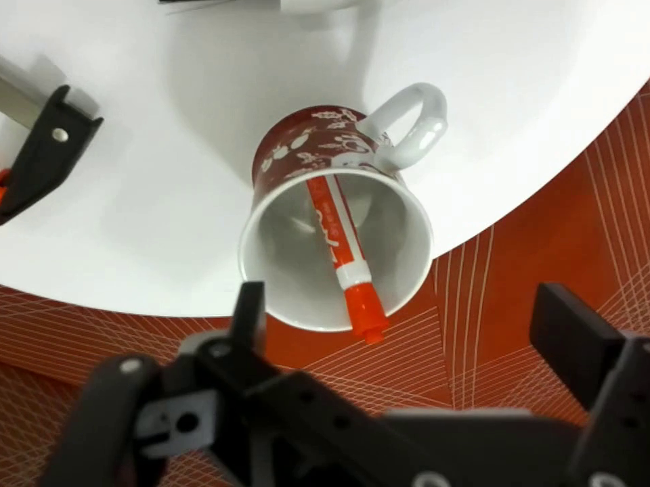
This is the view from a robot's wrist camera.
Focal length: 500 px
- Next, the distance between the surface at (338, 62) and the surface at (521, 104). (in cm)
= 11.5
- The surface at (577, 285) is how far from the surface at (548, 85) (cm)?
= 54.0
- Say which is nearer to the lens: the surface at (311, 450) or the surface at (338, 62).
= surface at (311, 450)
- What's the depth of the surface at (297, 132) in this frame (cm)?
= 27.1
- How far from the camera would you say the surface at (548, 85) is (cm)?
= 29.9
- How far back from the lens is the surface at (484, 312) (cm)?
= 78.9
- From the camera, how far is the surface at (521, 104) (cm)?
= 30.5
